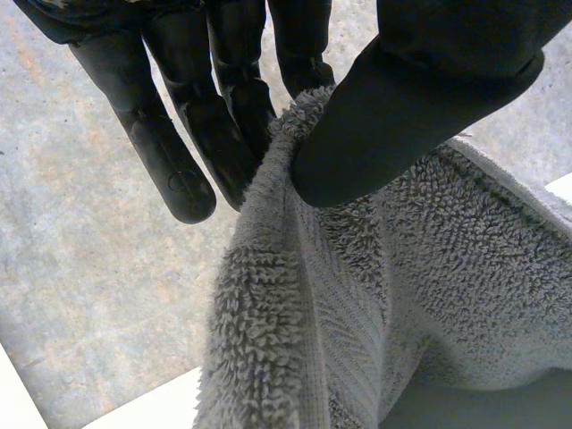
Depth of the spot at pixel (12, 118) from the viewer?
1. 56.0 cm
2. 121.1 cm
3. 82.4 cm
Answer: 1.
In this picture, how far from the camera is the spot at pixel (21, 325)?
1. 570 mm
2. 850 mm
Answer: 1.
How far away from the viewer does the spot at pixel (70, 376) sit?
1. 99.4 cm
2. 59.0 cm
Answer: 2.
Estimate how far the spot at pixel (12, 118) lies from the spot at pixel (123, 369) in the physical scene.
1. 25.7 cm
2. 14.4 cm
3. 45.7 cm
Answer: 3.
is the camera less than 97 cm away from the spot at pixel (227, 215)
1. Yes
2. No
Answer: 1.
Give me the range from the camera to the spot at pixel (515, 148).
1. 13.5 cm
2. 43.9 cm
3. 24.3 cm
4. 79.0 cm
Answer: 4.
